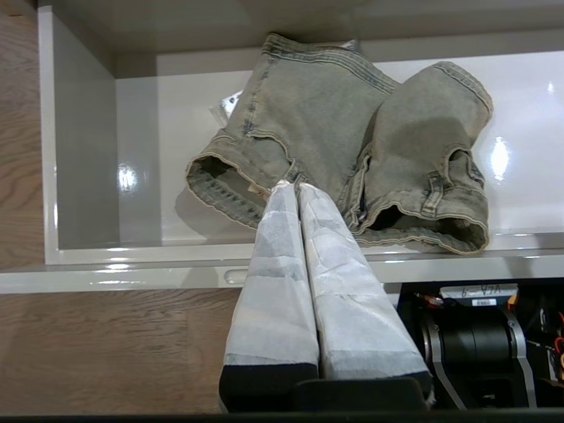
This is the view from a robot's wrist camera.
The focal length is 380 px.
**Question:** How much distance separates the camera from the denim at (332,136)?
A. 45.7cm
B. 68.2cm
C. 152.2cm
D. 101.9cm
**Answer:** A

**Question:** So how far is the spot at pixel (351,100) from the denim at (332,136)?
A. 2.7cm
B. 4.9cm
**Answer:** B

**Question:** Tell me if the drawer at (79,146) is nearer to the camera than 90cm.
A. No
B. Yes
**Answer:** B

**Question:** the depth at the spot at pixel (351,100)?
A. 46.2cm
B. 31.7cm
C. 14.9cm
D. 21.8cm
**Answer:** A

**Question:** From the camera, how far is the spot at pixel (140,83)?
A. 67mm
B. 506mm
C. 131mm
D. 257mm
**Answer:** B

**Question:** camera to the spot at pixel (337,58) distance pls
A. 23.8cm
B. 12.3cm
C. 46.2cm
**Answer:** C

